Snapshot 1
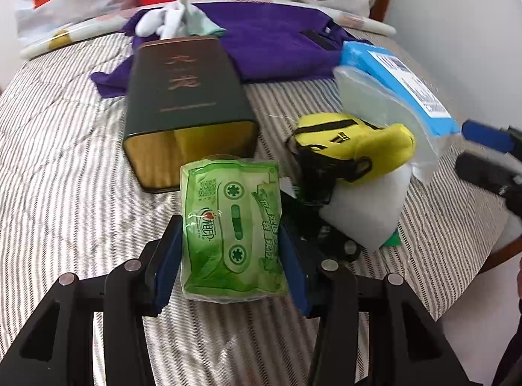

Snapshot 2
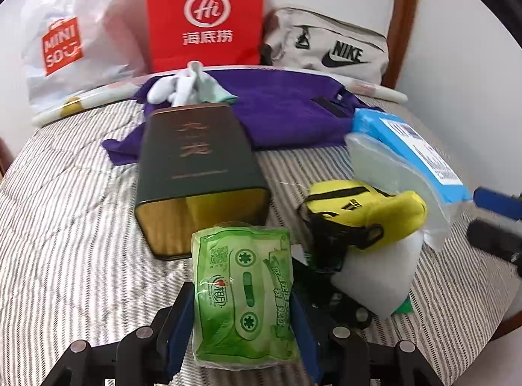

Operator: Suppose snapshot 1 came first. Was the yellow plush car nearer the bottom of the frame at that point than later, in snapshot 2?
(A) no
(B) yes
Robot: (A) no
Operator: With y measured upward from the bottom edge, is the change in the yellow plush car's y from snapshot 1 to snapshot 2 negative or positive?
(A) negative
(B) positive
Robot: (A) negative
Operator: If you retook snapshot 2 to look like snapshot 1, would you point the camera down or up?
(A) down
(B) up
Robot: (A) down
